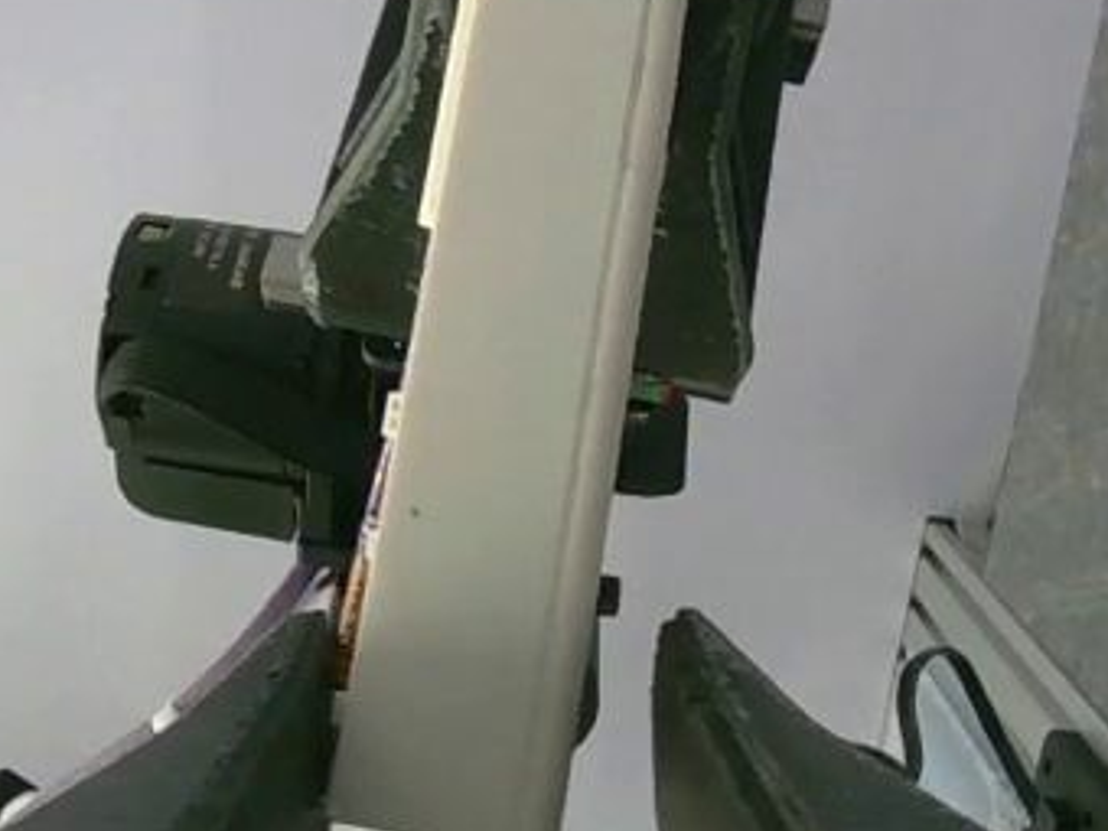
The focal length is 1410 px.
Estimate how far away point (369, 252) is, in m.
0.204
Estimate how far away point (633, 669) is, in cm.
76.2
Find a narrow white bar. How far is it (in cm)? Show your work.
Pixel: (474, 627)
Edges: (430, 245), (639, 277)
Size in the image = sqrt((639 - 430)**2 + (277 - 245)**2) = 211 px
Physical size ~ 2.0 cm
Depth = focal length * physical size / size in the image = 1410 * 2.0 / 211 = 13.4 cm
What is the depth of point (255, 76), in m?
0.676
